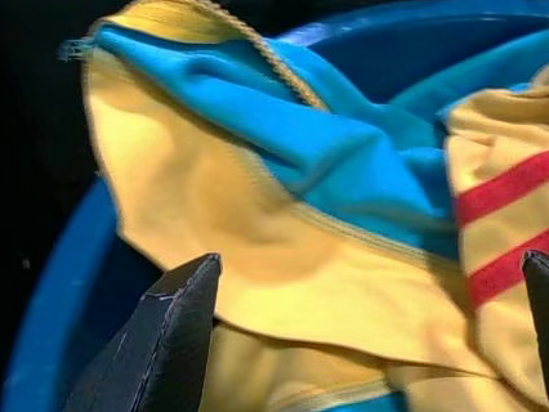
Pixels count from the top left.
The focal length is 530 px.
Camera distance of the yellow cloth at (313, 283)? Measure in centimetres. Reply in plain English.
The estimated depth of the yellow cloth at (313, 283) from the camera is 17.8cm.
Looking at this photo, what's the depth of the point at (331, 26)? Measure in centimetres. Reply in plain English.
The point at (331, 26) is at a depth of 21.4cm.
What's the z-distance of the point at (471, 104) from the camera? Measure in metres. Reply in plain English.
In this image, the depth of the point at (471, 104) is roughly 0.194m.
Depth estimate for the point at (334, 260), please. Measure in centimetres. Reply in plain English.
Seen from the camera, the point at (334, 260) lies at a depth of 18.2cm.
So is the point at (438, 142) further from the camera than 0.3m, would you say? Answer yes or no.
no
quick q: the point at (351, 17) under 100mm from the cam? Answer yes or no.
no
